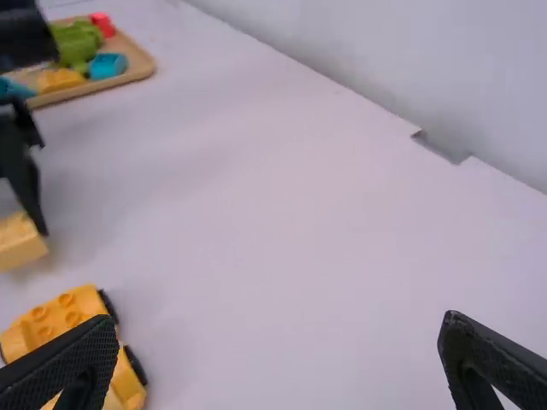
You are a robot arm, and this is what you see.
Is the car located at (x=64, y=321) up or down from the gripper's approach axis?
down
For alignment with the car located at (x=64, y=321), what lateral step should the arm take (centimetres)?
left by 13.4
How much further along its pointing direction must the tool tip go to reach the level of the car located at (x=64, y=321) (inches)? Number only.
3.4
